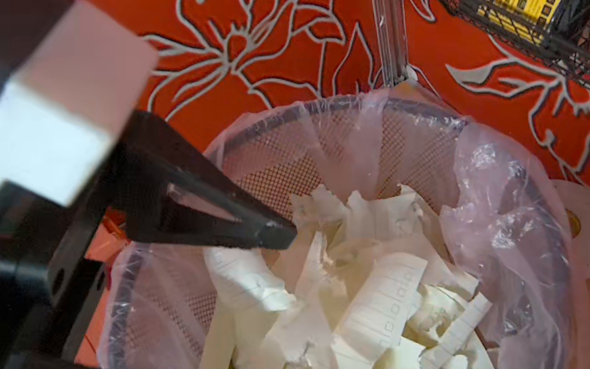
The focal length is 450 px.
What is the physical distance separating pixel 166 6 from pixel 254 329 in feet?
1.283

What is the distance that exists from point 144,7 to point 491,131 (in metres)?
0.435

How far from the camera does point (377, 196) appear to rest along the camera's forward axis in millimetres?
345

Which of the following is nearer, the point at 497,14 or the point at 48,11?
the point at 48,11

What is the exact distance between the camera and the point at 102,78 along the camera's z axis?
9.9cm

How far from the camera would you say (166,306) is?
10.99 inches

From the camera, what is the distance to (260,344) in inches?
11.88

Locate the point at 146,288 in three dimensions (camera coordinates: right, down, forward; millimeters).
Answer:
(-80, 52, 268)

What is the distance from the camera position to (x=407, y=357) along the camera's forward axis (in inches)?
10.18

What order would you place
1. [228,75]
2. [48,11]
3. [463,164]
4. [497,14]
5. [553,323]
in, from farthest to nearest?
[228,75], [497,14], [463,164], [553,323], [48,11]

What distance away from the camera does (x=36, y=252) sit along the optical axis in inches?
6.00

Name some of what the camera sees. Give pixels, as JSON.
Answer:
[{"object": "pink-lined mesh bin", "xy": [286, 145]}]

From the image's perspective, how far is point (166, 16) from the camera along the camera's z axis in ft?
1.812

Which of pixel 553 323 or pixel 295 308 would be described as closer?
pixel 553 323

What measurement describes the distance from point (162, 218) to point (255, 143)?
0.384 feet

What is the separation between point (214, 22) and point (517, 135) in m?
0.423

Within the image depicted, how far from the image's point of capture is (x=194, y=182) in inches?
7.38

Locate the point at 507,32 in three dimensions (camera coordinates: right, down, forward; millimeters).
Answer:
(149, -100, 290)
